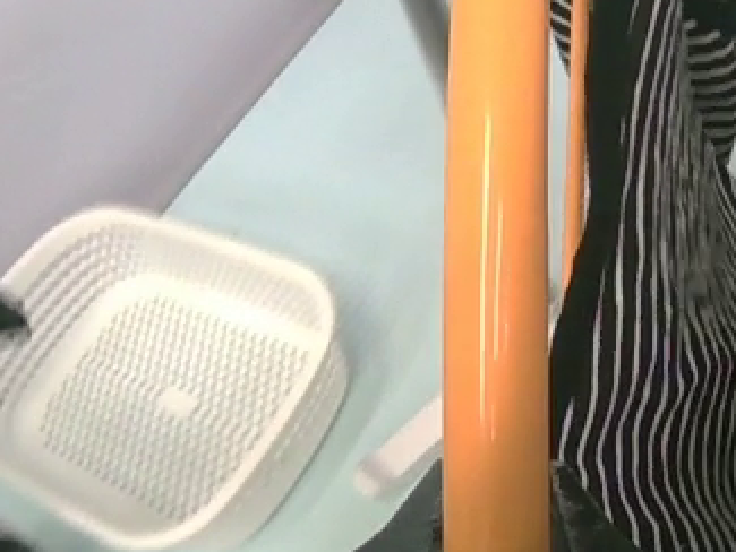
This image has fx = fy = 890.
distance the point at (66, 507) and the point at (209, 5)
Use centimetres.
57.5 centimetres.
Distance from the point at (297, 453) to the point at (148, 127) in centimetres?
47.2 centimetres.
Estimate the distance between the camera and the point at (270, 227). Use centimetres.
87.8 centimetres.
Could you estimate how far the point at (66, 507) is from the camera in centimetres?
65.5 centimetres.
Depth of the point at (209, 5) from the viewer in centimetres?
100.7 centimetres.
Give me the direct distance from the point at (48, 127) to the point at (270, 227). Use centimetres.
23.5 centimetres.
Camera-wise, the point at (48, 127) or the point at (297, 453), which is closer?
The point at (297, 453).
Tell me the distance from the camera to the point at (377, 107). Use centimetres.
92.0 centimetres.
